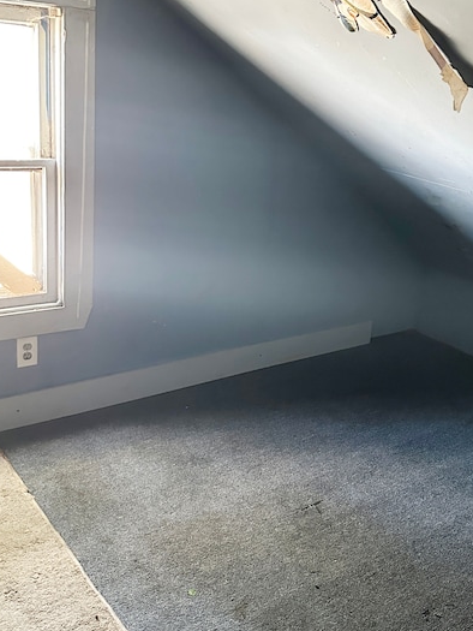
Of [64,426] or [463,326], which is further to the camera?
[463,326]

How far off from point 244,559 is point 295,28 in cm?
162

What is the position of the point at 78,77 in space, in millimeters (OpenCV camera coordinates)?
(-587, -888, 2622)

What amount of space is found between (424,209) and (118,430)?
1.67 m

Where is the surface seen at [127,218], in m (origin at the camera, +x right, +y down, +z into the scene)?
(-0.45, -0.41, 2.94)

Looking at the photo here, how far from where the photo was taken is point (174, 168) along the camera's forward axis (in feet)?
9.85

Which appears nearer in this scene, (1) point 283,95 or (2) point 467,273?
(1) point 283,95

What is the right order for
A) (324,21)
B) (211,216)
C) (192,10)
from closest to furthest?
(324,21) < (192,10) < (211,216)

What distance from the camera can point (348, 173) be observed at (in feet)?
11.4

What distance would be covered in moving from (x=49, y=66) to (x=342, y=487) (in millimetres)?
1882

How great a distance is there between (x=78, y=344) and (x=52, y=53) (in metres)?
1.15

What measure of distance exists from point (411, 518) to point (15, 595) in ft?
4.15

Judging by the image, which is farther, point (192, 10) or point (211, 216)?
point (211, 216)

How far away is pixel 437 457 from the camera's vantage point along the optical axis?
9.21 ft

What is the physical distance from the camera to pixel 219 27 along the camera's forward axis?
2.55 metres

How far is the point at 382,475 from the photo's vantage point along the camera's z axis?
8.75ft

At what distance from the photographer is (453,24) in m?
1.53

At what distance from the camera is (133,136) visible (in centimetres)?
284

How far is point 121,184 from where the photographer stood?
2876 mm

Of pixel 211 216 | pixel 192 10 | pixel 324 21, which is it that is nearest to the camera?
pixel 324 21

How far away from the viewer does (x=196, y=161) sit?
3.05 m

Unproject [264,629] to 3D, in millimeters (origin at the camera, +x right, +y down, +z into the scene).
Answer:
(77, 827, 1918)

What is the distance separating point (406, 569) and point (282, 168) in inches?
75.2
